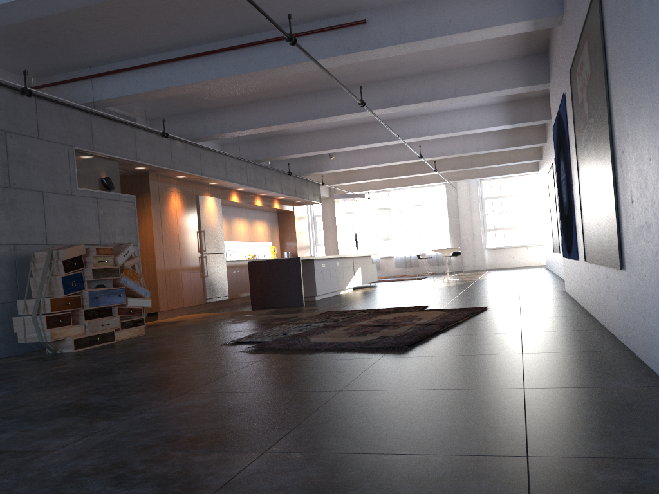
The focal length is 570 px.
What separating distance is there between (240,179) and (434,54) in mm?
5589

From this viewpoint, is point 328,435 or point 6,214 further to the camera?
point 6,214

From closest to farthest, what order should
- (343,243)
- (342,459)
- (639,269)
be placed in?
(342,459) → (639,269) → (343,243)

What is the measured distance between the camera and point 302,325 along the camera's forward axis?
727 cm

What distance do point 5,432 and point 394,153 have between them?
543 inches

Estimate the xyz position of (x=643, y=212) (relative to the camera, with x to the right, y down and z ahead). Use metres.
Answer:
(1.70, -0.28, 3.36)

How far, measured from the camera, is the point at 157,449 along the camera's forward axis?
2656 millimetres

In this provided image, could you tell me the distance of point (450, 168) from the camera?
60.6ft

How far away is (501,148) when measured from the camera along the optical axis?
15234 millimetres

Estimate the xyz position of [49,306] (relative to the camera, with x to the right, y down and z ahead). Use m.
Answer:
(-3.49, 0.54, 6.55)

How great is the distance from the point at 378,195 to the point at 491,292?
14924 mm

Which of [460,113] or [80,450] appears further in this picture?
[460,113]

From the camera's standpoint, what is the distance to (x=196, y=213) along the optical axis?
11908mm

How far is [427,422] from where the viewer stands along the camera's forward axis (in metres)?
2.74

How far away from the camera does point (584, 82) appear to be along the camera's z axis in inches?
207

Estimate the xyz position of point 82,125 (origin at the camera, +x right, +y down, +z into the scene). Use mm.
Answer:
(-3918, -1937, 8214)

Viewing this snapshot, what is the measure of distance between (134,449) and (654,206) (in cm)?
293

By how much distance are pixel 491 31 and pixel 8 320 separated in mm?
6784

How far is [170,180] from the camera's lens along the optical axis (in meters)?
11.1

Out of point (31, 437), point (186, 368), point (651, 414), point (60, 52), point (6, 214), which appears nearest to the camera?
point (651, 414)

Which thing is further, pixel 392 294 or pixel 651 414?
pixel 392 294

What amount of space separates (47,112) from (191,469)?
690cm

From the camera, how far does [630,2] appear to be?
3.25 meters
